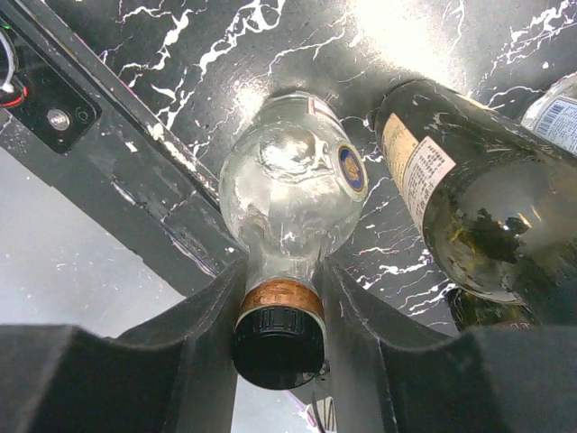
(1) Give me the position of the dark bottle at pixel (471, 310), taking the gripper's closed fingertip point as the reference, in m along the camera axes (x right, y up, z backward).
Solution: [0.193, -0.075, -0.218]
